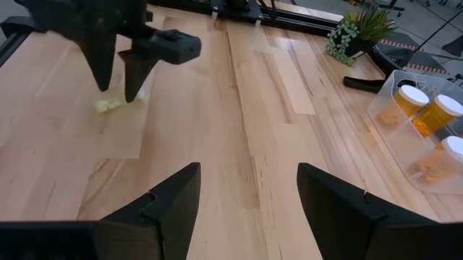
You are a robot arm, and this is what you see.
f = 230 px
Could you work out how far sideways the hand needs to shift to line up with the round white cap @ (452, 143)?
(A) right 285 mm (B) left 285 mm
(A)
how far is the round white cap @ (452, 143) in front of gripper along the direction its pointing
(A) 190 mm (B) 1967 mm (C) 414 mm (D) 903 mm
(A)
